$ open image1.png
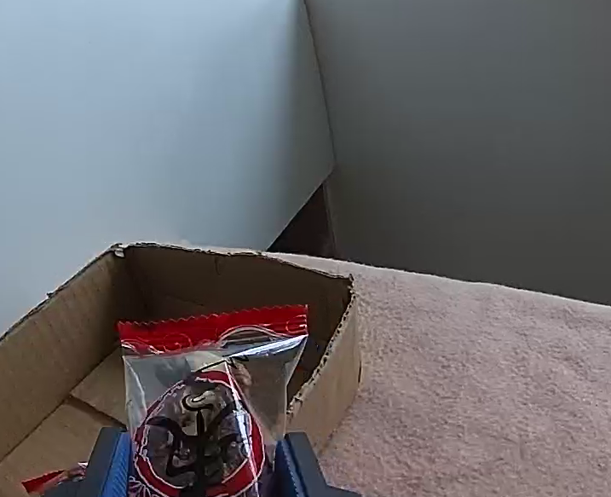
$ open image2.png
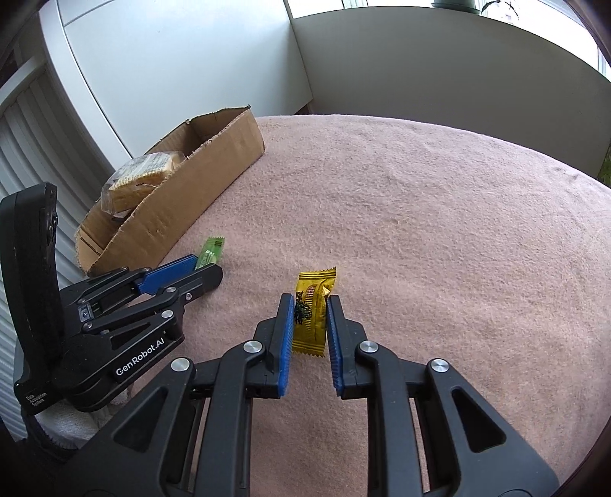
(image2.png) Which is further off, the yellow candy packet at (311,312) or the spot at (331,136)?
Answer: The spot at (331,136).
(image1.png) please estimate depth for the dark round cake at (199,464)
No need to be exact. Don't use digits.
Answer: Ten centimetres.
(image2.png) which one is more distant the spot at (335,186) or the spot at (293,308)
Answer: The spot at (335,186).
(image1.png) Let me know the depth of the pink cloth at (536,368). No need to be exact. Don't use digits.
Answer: Twenty-six centimetres.
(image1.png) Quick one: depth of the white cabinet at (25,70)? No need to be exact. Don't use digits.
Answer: Thirty-one centimetres.
